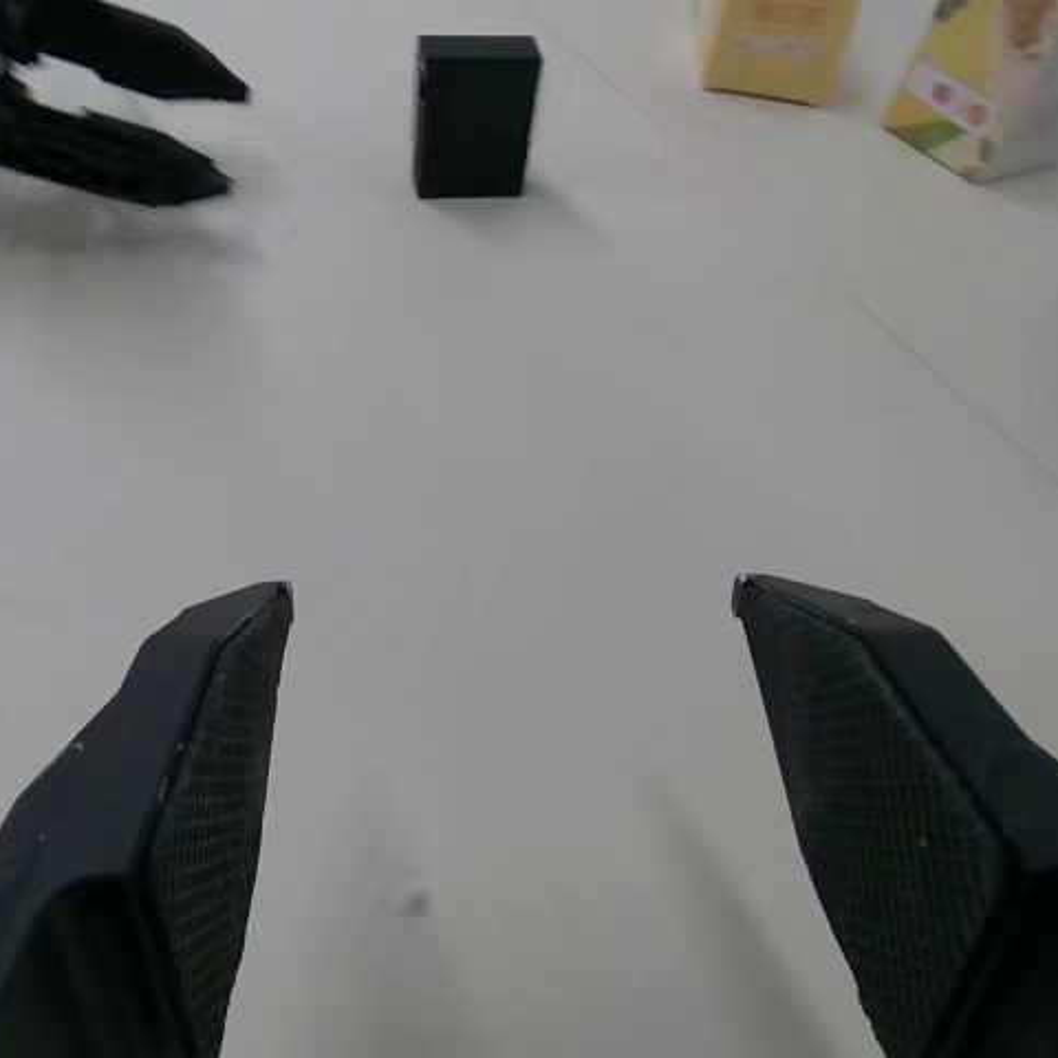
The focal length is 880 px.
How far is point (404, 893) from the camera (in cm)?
16.5
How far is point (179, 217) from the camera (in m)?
0.324
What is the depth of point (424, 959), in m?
0.157
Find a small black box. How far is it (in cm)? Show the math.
Position in the image: (474, 104)
Edge pixels: (418, 116), (530, 119)
Apparent size = sqrt((530 - 418)^2 + (119 - 116)^2) = 112 px
Real size ≈ 4.2 cm
Depth = focal length * real size / apparent size = 880 * 4.2 / 112 = 33.0 cm
